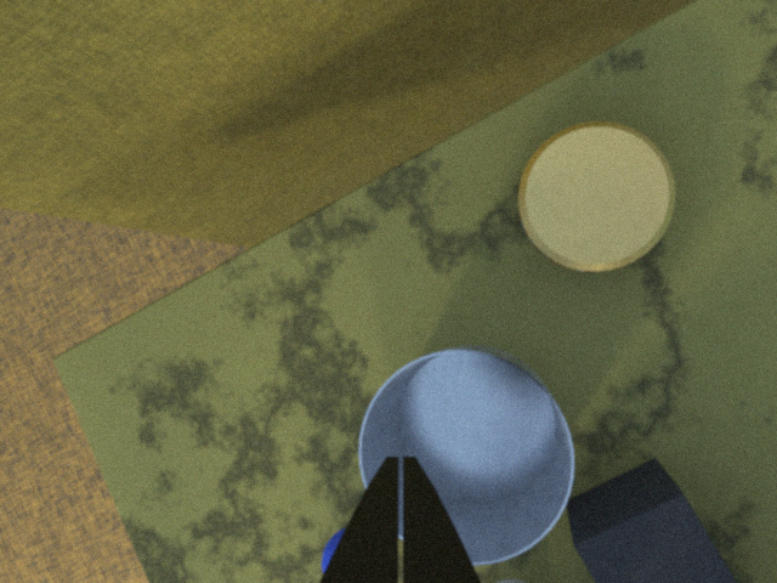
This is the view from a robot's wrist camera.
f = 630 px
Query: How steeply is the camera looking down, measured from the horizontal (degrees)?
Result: 78
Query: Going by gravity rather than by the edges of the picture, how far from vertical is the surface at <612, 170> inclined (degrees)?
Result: 90
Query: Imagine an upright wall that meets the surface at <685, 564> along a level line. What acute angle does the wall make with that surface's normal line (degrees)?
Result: 0
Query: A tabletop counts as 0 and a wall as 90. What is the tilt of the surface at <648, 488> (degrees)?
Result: 90
